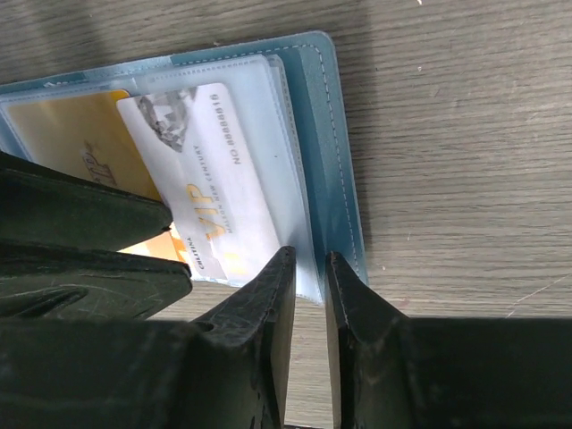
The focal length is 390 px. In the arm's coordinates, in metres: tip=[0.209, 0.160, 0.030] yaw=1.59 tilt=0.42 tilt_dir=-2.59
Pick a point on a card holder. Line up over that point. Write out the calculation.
Card holder: pixel (299, 54)
Spot straight below the gripper: (311, 252)
Error right in the picture ≈ -0.004 m
Error up in the picture ≈ 0.073 m
Picture right, in the arm's axes = (cos(yaw), sin(yaw)) = (cos(1.59), sin(1.59)) = (-0.019, 1.000)
Picture up, in the arm's axes = (-sin(yaw), cos(yaw)) = (-1.000, -0.019)
Move = error right × picture right + error up × picture up = -0.004 × (-0.019, 1.000) + 0.073 × (-1.000, -0.019) = (-0.073, -0.005) m
Target = tip + move = (0.209, 0.160) + (-0.073, -0.005) = (0.136, 0.155) m
Distance to move = √((-0.073)² + (-0.005)²) = 0.073 m
Lined up already (within 0.02 m)? 0.073 ≥ 0.02, so no
